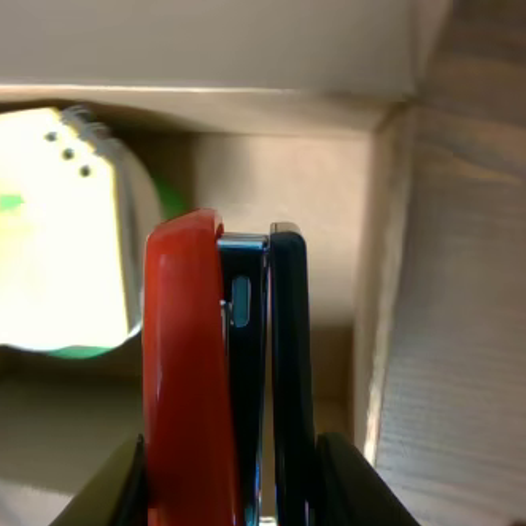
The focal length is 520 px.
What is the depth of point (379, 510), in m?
0.065
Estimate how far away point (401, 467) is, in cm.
26.5
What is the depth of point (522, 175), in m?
0.228
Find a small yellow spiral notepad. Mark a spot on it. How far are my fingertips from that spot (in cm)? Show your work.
Where the fingertips would meet: pixel (243, 473), depth ≈ 9.5 cm
Small yellow spiral notepad: pixel (35, 207), depth ≈ 16.9 cm
Ahead = object depth − fingertip depth = 16.9 − 9.5 = 7.4 cm
Right of the fingertips ≈ -6.9 cm
Down from the fingertips ≈ -6.0 cm
Distance = √(ahead² + right² + down²) = √(7.4² + (-6.9)² + (-6.0)²) = 11.8 cm
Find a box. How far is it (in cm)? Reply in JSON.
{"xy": [255, 92], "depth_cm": 14.8}
